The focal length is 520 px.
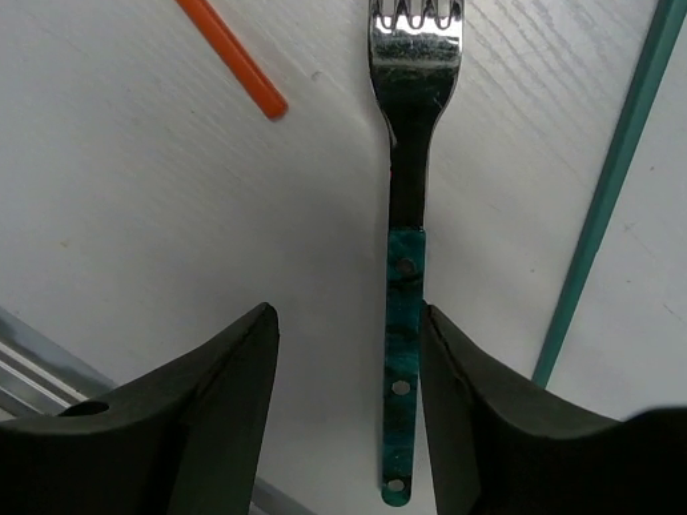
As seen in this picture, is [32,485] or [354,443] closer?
[32,485]

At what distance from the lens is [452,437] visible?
91 millimetres

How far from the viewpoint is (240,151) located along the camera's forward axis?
16.6cm

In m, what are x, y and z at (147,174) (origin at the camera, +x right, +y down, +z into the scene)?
(-0.063, -0.027, 0.170)

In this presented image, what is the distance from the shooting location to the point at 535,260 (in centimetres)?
17.4

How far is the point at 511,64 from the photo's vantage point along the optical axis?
0.504 feet

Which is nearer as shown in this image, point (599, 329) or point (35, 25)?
point (35, 25)

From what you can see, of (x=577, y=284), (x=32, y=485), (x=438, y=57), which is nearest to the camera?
(x=32, y=485)

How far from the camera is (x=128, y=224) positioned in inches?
6.94

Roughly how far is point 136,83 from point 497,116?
0.364 feet

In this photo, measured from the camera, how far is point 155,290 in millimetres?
184

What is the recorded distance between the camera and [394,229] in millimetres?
164

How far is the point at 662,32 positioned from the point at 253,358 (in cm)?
14.7

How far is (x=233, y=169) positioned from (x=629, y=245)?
0.134m

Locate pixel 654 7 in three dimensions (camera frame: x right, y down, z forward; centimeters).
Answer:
(9.1, -7.3, 14.7)

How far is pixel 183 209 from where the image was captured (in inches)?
6.84

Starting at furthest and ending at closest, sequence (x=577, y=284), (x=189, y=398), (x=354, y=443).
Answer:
1. (x=354, y=443)
2. (x=577, y=284)
3. (x=189, y=398)

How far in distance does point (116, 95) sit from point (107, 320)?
0.078 meters

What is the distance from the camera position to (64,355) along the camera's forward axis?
19.5 centimetres

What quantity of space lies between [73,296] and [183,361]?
0.348 feet

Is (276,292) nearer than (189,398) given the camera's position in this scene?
No

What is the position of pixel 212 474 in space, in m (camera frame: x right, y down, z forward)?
(-0.022, 0.037, 0.089)

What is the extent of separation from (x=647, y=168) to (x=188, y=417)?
0.156m
